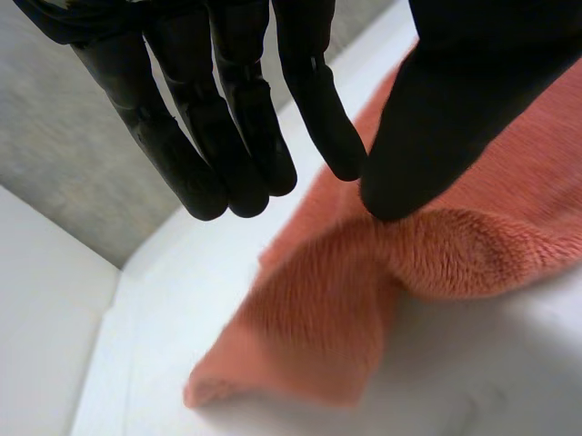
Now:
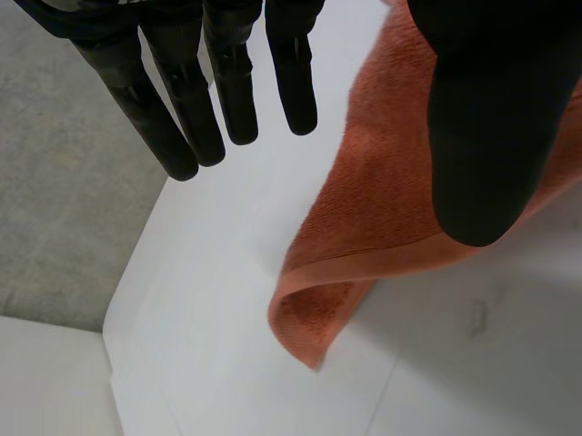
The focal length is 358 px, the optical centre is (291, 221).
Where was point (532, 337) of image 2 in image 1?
out of view
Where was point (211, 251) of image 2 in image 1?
[236, 231]
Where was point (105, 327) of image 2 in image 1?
[126, 266]
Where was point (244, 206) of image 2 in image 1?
[283, 200]
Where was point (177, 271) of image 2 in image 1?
[201, 239]
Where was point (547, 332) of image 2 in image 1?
out of view
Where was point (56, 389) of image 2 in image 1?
[57, 299]
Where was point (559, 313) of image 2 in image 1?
out of view
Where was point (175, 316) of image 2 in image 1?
[179, 279]
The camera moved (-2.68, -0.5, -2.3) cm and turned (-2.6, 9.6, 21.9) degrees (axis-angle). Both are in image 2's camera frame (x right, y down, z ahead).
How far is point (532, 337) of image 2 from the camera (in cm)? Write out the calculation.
Same point in image 1: out of view, so can't triangulate
Depth by eye ≈ 13.9 cm
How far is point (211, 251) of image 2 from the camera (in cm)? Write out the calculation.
Same point in image 1: (236, 231)
Lens distortion: small
With the camera's turn undone = (236, 231) rotated by (2.6, -9.6, -21.9) degrees = (179, 247)
Parallax in x = 179 − 211 = -32 px
Pixels from centre = 179 − 291 = -112 px
Depth = (focal length × move right − pixels from centre × move ahead) ÷ parallax = (358 × (-2.68) − (-112) × (-2.3)) ÷ (-32) = (-959.44 − 257.6) ÷ (-32) = -1217.04 ÷ (-32) = 38.0 cm
